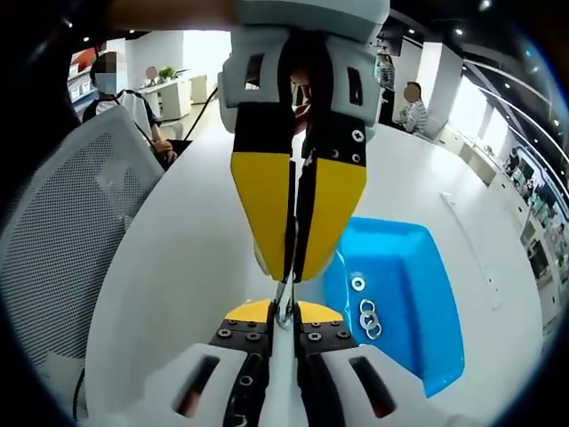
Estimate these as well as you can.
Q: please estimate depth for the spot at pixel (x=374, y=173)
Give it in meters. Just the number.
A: 0.330
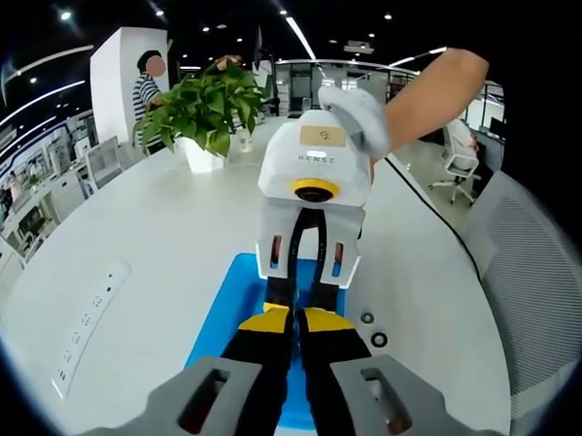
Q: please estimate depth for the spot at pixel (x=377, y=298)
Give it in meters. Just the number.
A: 0.225
